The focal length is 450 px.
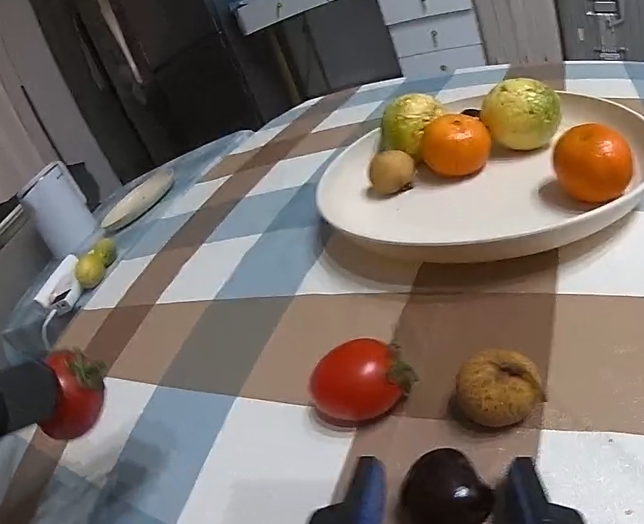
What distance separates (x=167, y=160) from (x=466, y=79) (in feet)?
8.540

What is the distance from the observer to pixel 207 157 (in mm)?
1045

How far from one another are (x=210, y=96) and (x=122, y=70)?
2.349 ft

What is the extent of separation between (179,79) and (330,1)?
96.7cm

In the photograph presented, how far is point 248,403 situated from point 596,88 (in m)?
0.400

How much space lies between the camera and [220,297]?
280 millimetres

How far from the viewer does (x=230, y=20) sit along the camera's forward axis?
76.67 inches

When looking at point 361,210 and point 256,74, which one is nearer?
point 361,210

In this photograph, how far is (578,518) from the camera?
73mm

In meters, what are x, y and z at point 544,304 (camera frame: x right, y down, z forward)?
(0.090, 0.015, 0.166)

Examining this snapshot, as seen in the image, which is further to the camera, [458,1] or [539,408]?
[458,1]

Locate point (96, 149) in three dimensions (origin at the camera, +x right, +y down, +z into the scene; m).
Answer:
(-1.687, -0.890, 2.922)

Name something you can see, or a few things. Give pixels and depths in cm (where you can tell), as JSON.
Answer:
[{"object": "cream plate", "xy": [458, 222], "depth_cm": 23.1}, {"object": "brown wrinkled fruit", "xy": [496, 387], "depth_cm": 12.2}, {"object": "white bin", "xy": [56, 207]}, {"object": "small plate", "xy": [137, 198], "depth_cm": 97.5}, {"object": "dark purple fruit", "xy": [444, 505], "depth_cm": 10.3}]

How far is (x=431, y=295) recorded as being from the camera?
7.78 inches

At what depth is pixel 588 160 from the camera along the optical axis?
0.184 m

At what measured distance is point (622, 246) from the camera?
0.173 m

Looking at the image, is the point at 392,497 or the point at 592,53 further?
the point at 592,53

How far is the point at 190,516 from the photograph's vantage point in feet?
0.516
